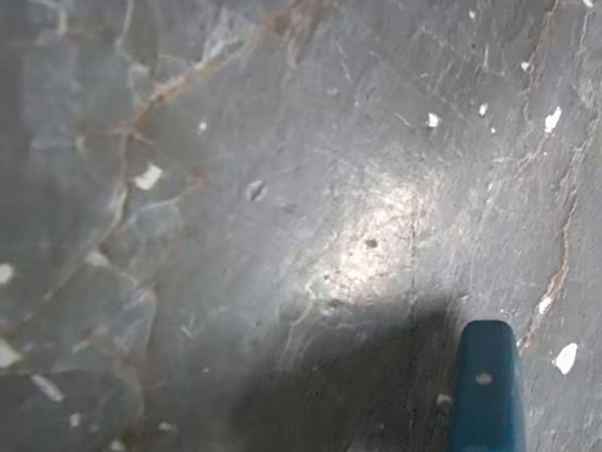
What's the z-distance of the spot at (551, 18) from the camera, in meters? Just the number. 0.110
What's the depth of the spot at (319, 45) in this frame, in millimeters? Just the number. 96
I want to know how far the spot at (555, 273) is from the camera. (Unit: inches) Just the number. 4.8
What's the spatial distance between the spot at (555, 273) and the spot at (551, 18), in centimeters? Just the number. 5.4
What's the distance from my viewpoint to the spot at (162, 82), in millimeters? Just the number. 89
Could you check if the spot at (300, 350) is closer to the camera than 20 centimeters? yes
